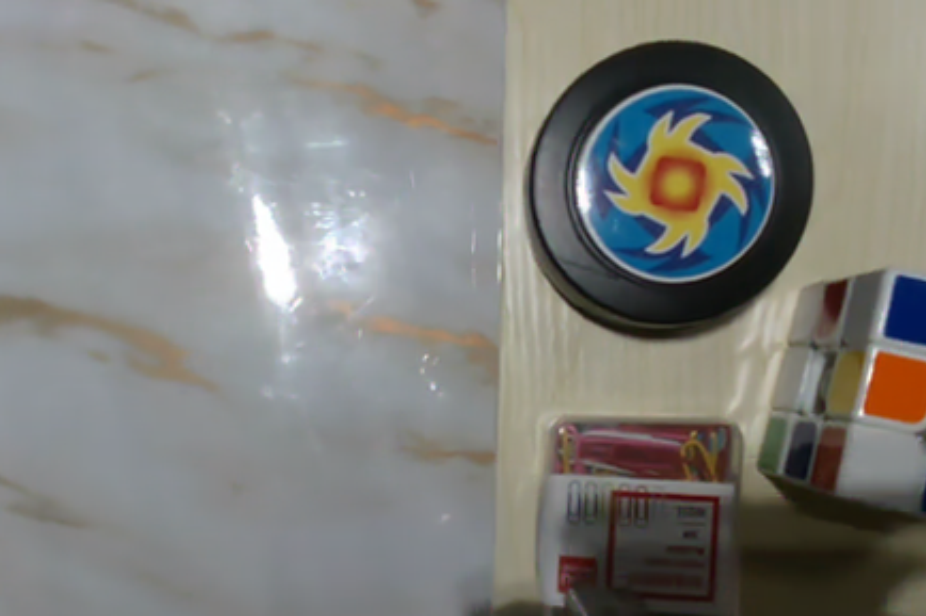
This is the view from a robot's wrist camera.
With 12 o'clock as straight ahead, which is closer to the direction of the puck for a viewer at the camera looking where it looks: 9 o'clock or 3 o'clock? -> 3 o'clock
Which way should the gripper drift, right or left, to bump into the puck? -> right
